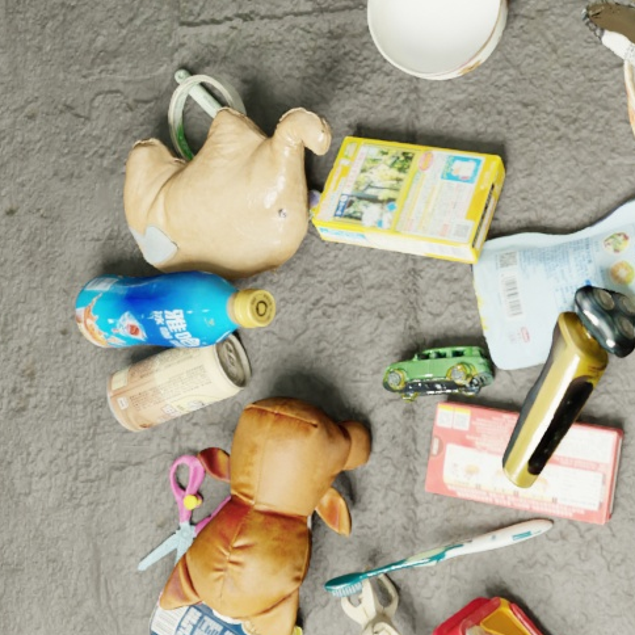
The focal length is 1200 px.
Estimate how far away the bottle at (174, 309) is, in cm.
101.1
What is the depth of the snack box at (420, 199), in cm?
98.0
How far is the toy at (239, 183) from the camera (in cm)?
100.2
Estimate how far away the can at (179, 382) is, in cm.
105.3
